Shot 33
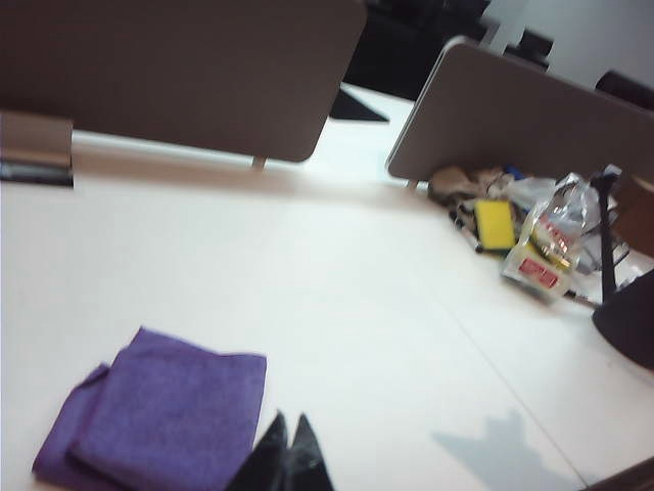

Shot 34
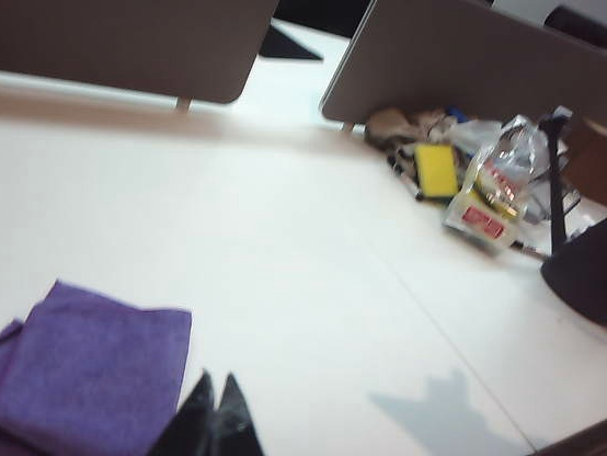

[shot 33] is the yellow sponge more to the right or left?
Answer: Right.
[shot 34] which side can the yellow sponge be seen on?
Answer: Right.
